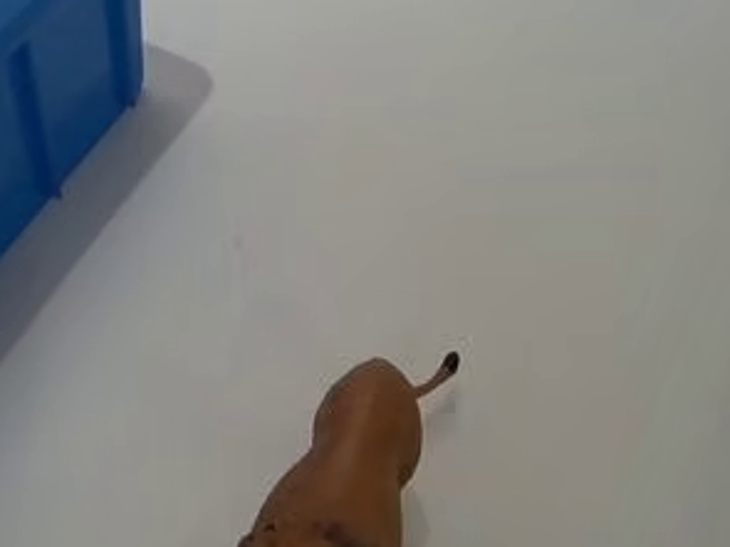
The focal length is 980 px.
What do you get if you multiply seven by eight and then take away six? Fifty
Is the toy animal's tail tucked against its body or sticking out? The tail is sticking out to the side, away from the body.
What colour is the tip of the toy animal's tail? The tip of the tail is black.
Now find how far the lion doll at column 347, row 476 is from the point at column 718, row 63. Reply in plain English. From the point at column 718, row 63 to the lion doll at column 347, row 476 it is 10.1 inches.
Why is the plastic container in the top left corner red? The container in the top left corner is actually blue, not red.
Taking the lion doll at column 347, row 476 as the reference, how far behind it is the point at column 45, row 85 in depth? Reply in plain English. Relative to the camera, the point at column 45, row 85 is deeper than the lion doll at column 347, row 476 by 3.1 inches.
